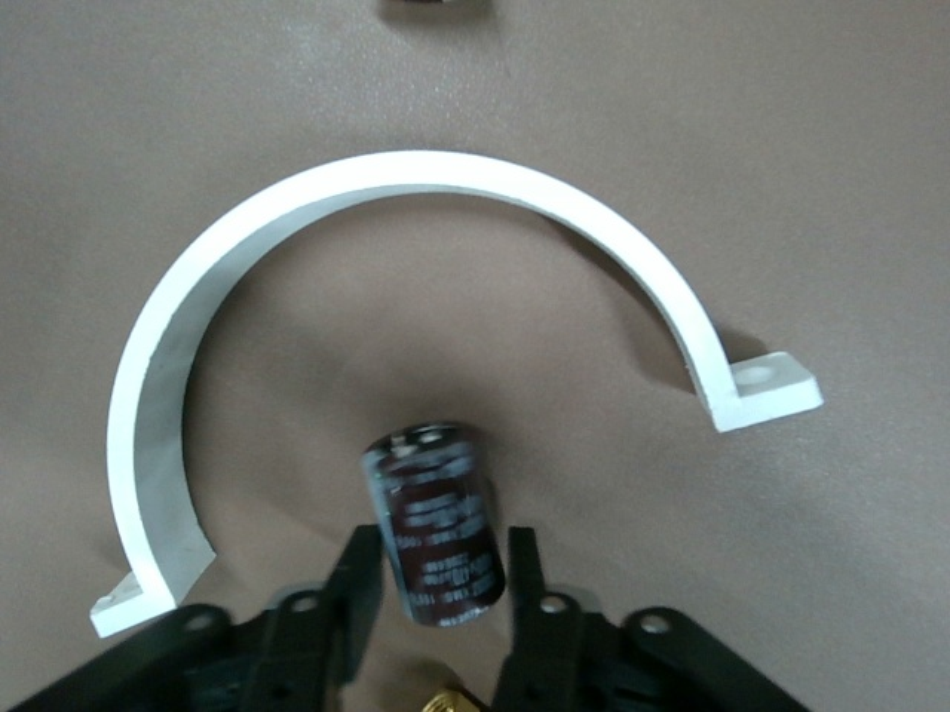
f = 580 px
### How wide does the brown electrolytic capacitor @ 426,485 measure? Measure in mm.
28 mm

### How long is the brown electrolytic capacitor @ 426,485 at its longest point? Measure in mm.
52 mm

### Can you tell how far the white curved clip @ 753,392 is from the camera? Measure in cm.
13.9 cm

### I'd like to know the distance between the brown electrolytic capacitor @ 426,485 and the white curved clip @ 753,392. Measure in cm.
8.3 cm

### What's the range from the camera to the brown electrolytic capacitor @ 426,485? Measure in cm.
14.3 cm

